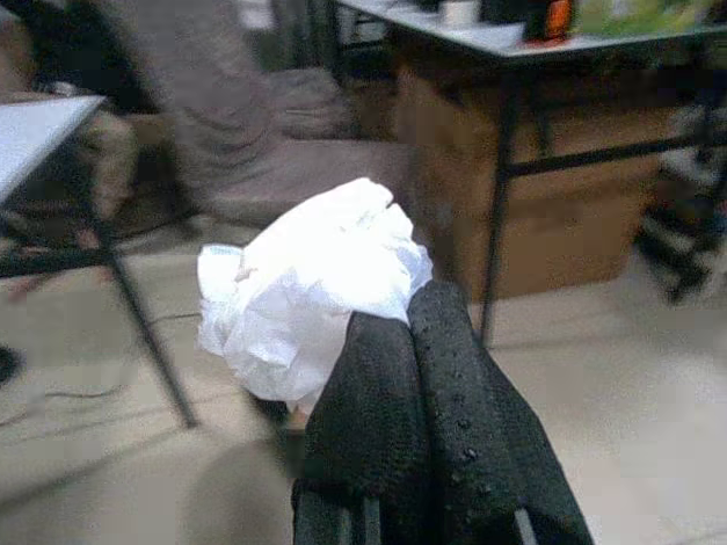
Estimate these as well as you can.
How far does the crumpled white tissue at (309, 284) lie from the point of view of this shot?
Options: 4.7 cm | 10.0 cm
10.0 cm
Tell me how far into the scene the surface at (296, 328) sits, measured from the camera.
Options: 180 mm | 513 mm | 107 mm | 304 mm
107 mm
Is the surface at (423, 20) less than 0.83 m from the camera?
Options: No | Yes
No
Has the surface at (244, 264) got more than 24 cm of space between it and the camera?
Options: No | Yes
No
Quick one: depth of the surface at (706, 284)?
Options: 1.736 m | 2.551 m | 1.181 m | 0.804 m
1.181 m
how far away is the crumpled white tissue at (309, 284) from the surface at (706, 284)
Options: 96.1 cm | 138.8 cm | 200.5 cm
138.8 cm
